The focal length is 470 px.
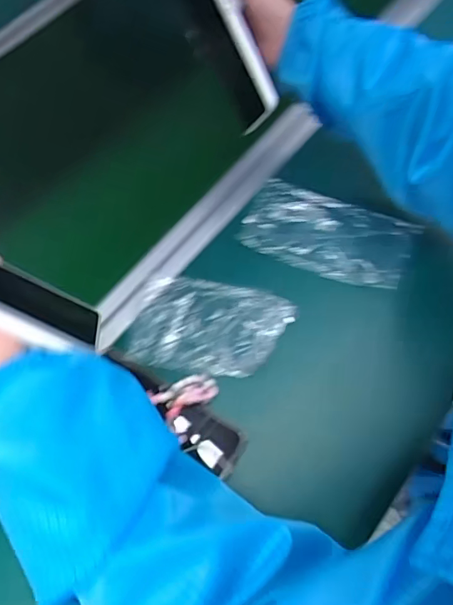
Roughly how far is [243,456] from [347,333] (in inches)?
6.35

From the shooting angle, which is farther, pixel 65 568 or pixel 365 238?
pixel 365 238

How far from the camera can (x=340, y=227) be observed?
0.518 meters

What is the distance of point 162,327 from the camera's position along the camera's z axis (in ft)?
1.577

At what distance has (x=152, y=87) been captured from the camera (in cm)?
91.6

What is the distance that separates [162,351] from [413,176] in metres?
0.288

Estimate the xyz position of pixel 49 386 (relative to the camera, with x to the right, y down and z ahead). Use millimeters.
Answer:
(-91, 43, 240)

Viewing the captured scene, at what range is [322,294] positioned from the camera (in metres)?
0.488

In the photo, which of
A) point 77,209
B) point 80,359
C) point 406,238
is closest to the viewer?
point 80,359

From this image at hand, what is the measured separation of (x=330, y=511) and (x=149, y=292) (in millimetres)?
275

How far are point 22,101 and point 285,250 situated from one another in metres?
0.680

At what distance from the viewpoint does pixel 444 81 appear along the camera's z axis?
15.55 inches

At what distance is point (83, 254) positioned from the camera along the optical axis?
3.885 ft

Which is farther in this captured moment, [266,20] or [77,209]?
[77,209]

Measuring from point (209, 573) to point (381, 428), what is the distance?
0.839 feet

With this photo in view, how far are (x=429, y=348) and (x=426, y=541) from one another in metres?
0.281

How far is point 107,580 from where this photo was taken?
24.1 centimetres

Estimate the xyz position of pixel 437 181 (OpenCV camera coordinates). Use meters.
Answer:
(0.187, -0.107, 0.414)

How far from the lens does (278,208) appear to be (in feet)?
1.750

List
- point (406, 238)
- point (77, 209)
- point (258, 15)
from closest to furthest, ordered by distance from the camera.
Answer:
point (258, 15)
point (406, 238)
point (77, 209)

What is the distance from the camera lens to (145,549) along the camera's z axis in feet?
0.802

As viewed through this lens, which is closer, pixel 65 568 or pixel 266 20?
pixel 65 568

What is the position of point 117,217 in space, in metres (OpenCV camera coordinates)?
(-0.272, -0.213, 1.165)
